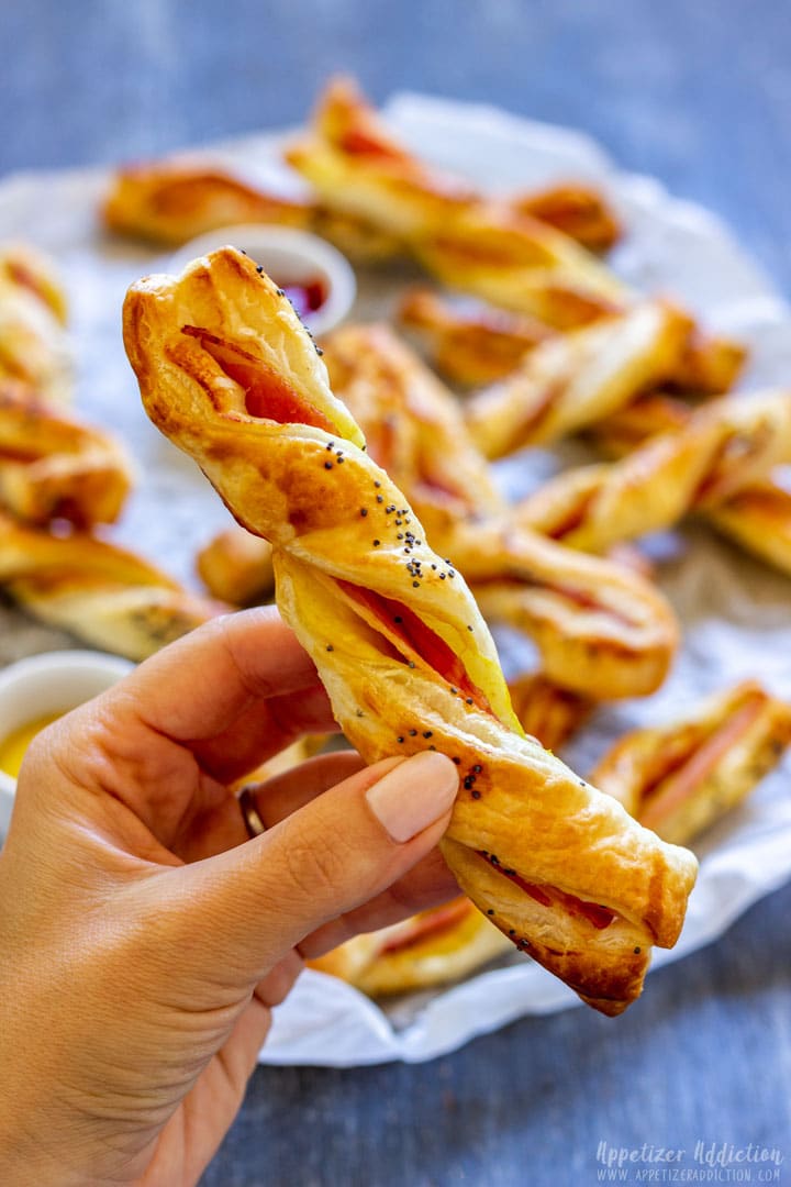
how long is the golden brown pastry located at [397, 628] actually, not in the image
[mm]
156
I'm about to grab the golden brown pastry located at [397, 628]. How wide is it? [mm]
30
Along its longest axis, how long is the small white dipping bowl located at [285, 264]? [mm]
56
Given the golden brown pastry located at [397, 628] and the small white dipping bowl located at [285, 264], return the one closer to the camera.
golden brown pastry
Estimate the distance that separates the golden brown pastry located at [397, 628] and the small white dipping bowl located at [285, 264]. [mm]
309
